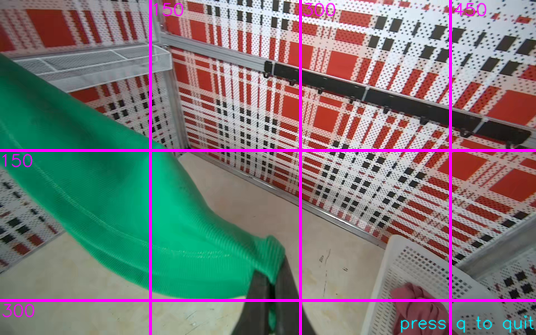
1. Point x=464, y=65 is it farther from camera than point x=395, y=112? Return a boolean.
false
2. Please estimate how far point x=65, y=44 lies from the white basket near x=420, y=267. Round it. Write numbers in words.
one hundred fifteen centimetres
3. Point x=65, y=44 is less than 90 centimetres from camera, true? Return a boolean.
true
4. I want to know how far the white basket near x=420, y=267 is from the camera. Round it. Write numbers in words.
fifty-six centimetres
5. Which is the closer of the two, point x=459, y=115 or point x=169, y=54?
point x=459, y=115
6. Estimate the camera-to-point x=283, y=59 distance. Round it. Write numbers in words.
fifty-five centimetres
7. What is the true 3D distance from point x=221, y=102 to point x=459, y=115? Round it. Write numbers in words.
seventy-one centimetres
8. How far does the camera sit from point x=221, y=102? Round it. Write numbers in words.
seventy-five centimetres
